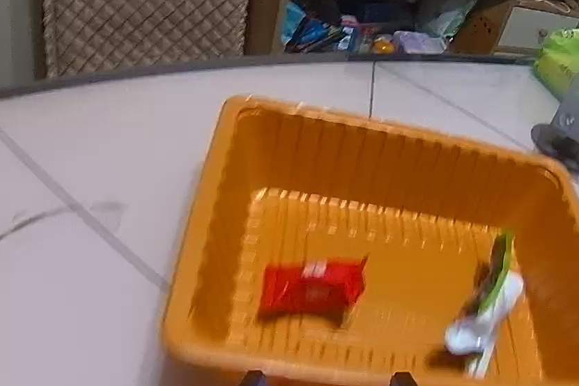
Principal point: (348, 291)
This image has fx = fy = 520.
What translation vector, in mm, points from the camera to the red snack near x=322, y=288? Axes: x right, y up, z backward. (-6, -21, -315)
